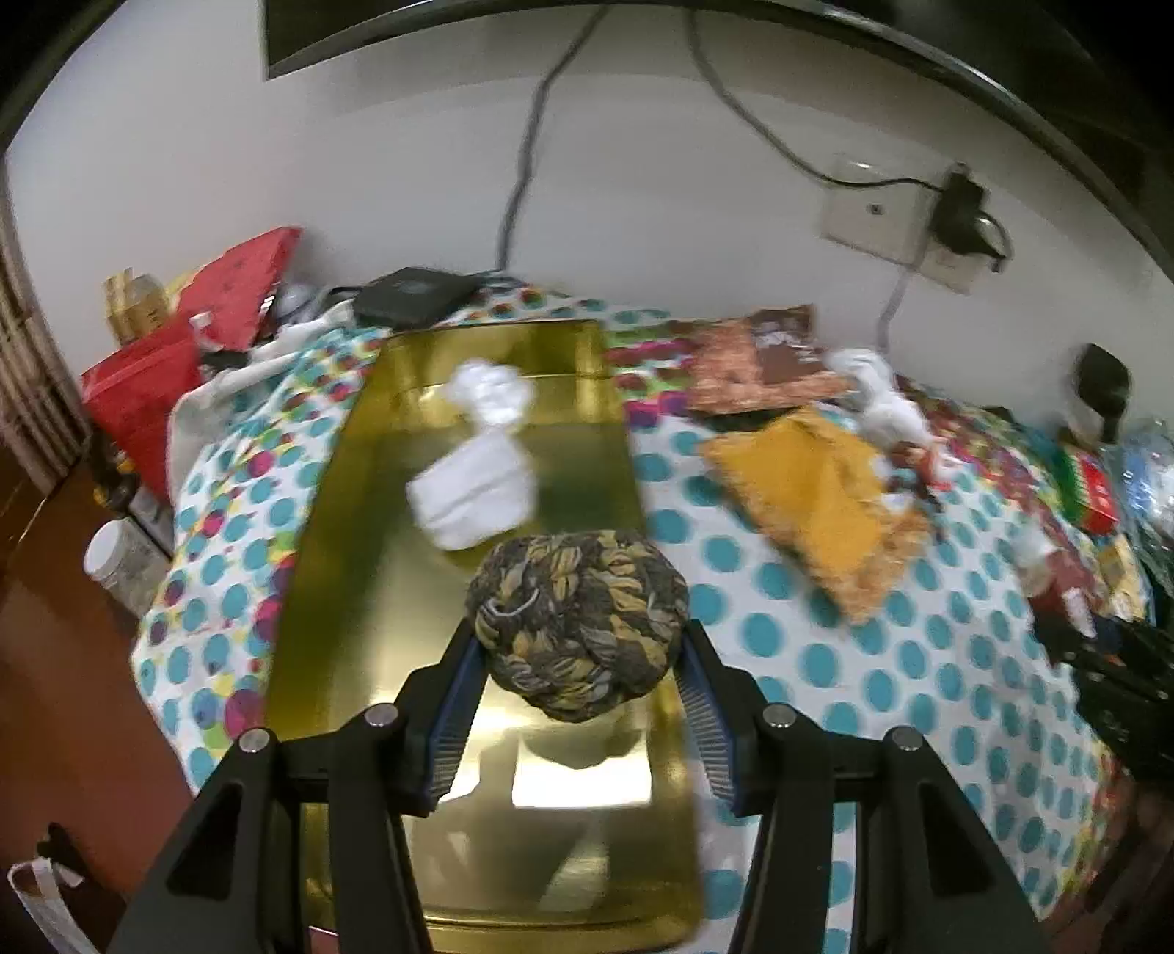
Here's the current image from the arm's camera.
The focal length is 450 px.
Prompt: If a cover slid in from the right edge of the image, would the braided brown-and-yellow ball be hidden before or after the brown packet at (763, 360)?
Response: after

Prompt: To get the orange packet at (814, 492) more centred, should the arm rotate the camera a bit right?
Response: yes

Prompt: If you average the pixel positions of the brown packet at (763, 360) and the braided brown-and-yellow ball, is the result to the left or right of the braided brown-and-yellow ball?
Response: right

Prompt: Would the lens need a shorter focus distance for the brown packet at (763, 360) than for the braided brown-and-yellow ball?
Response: no

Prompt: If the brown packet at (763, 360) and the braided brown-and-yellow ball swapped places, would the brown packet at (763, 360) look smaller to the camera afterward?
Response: no

